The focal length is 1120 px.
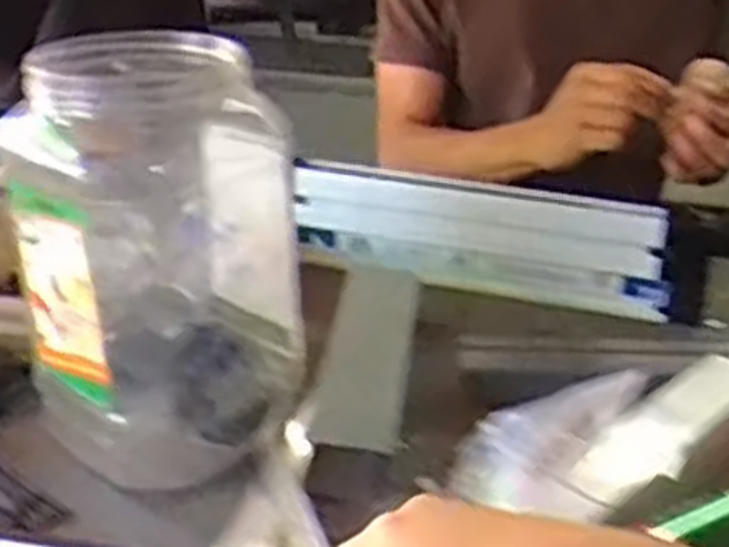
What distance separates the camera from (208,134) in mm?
851

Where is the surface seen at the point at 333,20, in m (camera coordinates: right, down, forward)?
(-0.063, -0.513, 2.288)

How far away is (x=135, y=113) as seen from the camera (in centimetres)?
84.7

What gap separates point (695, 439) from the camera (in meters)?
0.792

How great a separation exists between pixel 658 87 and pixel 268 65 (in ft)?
4.373

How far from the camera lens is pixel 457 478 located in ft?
2.665

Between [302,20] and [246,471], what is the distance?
65.37 inches

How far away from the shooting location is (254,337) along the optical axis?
917 mm

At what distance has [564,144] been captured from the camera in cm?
101.2

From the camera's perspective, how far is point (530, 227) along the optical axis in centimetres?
106.9

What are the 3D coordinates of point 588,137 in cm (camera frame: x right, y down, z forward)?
(19.8, -12.0, 98.3)

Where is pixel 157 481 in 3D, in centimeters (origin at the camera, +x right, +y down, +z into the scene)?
(-14.6, 14.6, 78.4)

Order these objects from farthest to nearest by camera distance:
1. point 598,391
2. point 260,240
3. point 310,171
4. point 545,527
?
point 310,171 > point 260,240 > point 598,391 > point 545,527

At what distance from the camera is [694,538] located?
26.55 inches

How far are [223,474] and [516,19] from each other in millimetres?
652

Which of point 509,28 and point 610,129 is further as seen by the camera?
point 509,28

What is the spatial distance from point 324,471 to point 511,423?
5.46 inches

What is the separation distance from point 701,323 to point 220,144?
0.500m

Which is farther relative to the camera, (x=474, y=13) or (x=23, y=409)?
(x=474, y=13)

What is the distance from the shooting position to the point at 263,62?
221.7 cm

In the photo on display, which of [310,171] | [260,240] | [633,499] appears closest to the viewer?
[633,499]

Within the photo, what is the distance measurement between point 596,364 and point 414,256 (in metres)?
0.282

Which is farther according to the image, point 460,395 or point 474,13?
point 474,13
